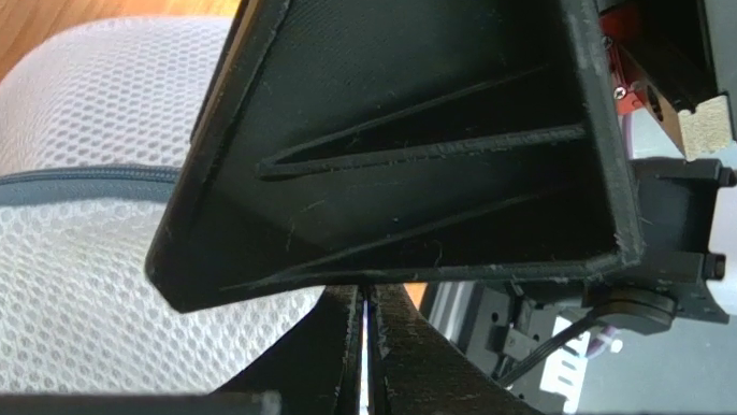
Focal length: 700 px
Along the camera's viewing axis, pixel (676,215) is 343 millimetres out.
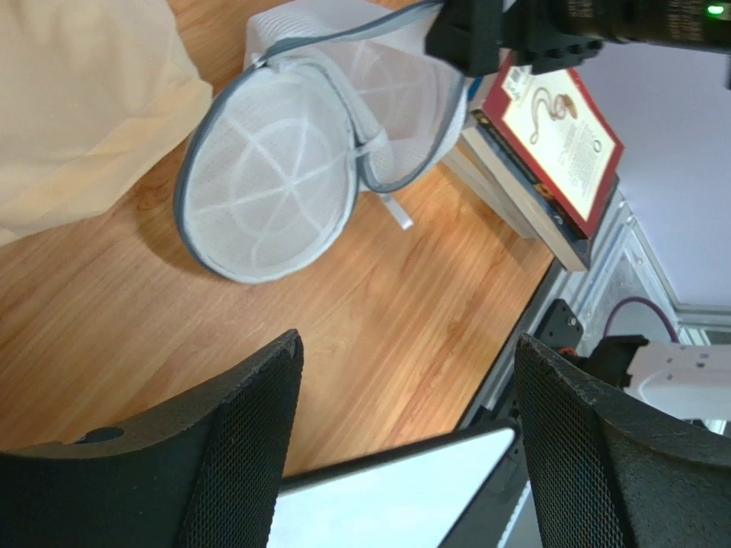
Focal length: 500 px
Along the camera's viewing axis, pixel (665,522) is 57 millimetres out.
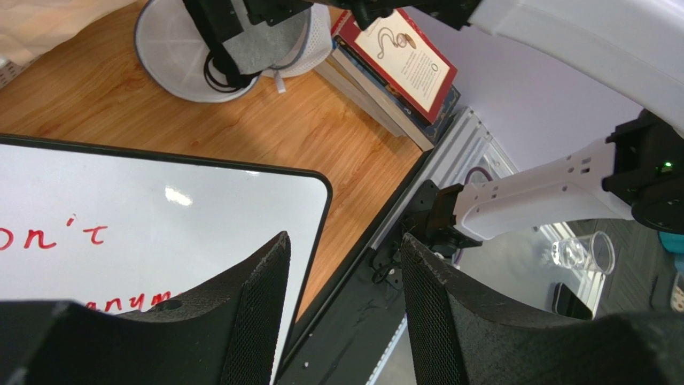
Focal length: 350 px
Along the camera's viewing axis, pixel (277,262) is 117 millimetres out.
